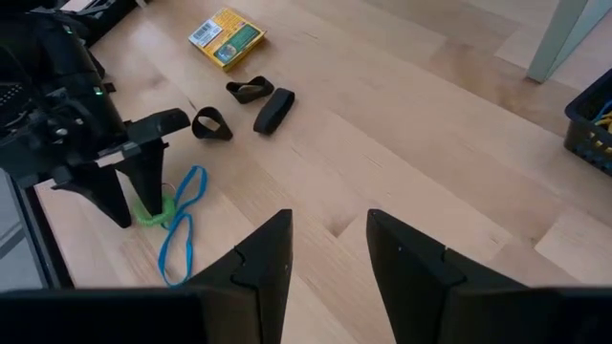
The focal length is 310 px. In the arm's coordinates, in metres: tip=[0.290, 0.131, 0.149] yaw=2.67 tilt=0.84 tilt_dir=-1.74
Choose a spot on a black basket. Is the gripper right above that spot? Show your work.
Black basket: pixel (587, 143)
Spot straight below the gripper: (382, 273)
Gap right in the picture ≈ 0.155 m
Gap up in the picture ≈ 0.081 m
Picture right, in the arm's axes = (cos(yaw), sin(yaw)) = (cos(2.67), sin(2.67)) = (-0.891, 0.454)
Picture up, in the arm's axes = (-sin(yaw), cos(yaw)) = (-0.454, -0.891)
Move = gap right · picture right + gap up · picture up = 0.155 · (-0.891, 0.454) + 0.081 · (-0.454, -0.891) = (-0.175, -0.002) m
Goal = tip + move = (0.290, 0.131) + (-0.175, -0.002) = (0.115, 0.129) m
Length of the move = √((-0.175)² + (-0.002)²) = 0.175 m
Lined up (within 0.02 m)? 0.175 ≥ 0.02, so no
